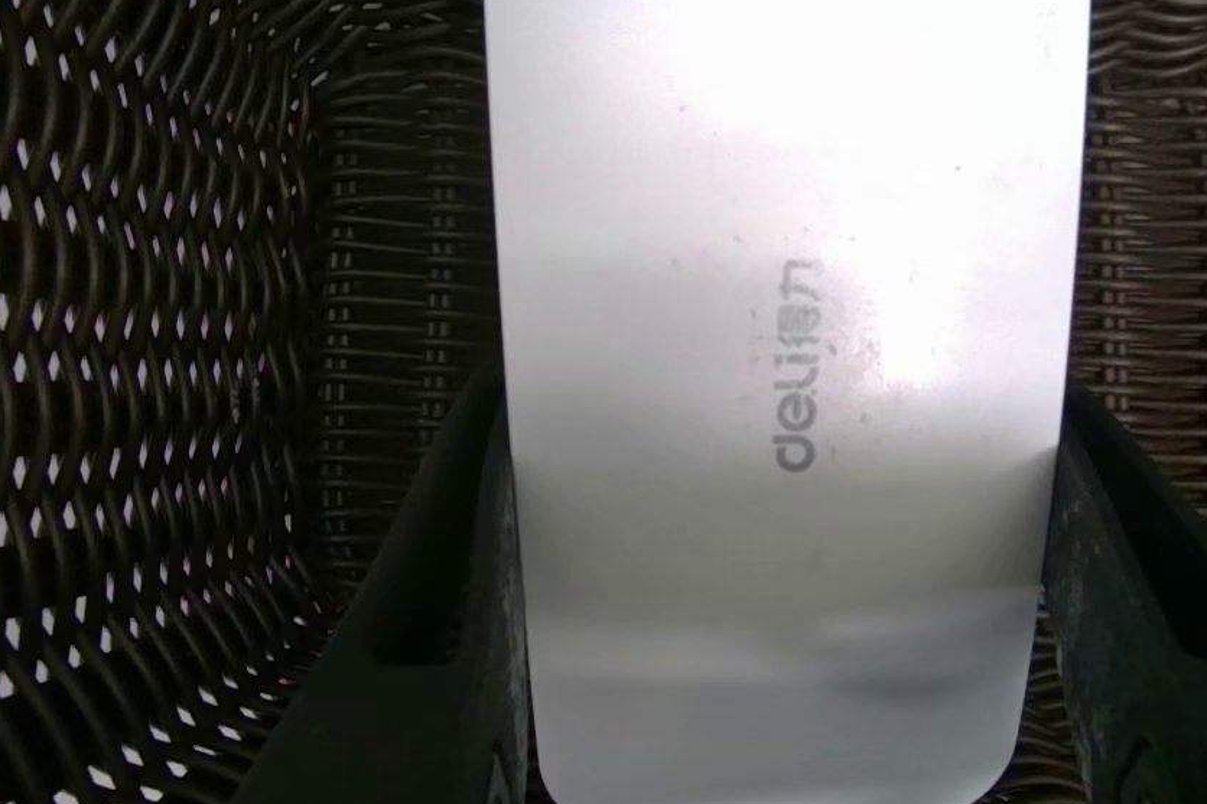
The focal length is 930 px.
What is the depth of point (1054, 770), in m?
0.167
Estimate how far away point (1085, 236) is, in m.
0.207
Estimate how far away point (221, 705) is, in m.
0.160
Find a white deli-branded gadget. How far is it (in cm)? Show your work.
Pixel: (787, 55)
Edge pixels: (506, 363), (1064, 363)
Size in the image = 1064 − 506 = 558 px
Actual size ≈ 6.6 cm
Depth = focal length × actual size / size in the image = 930 × 6.6 / 558 = 11.0 cm
